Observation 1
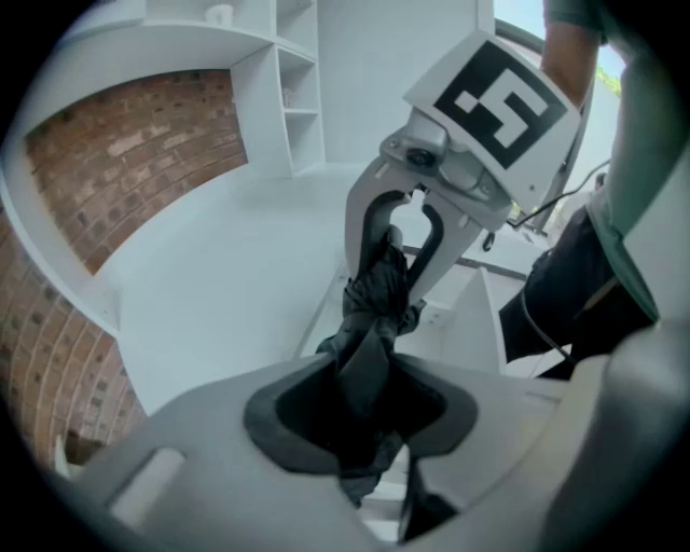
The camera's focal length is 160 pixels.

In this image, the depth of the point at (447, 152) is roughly 7.8 centimeters.
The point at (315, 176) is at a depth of 57.6 centimeters.
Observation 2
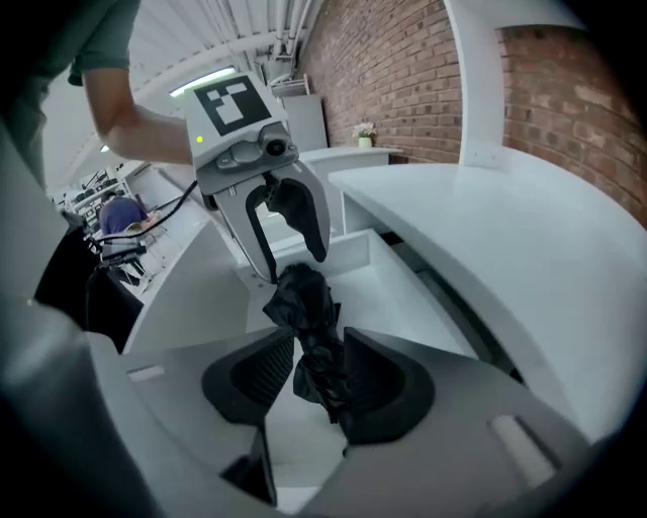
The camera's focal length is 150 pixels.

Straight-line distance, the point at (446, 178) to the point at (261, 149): 28.3 centimeters.
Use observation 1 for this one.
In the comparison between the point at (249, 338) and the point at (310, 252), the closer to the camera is the point at (249, 338).
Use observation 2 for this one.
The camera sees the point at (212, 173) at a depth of 11.1 centimeters.
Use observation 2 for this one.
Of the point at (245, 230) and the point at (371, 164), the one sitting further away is the point at (371, 164).
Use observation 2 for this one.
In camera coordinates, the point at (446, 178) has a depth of 20.4 centimeters.
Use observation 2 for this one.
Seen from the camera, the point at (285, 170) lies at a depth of 15.0 centimeters.
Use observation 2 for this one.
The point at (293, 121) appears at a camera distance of 158.0 centimeters.
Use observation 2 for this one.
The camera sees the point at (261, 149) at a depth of 12.1 centimeters.
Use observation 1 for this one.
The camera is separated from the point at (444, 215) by 10.8 centimeters.
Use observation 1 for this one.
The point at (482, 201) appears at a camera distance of 8.8 centimeters.
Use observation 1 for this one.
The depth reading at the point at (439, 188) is 10.0 centimeters.
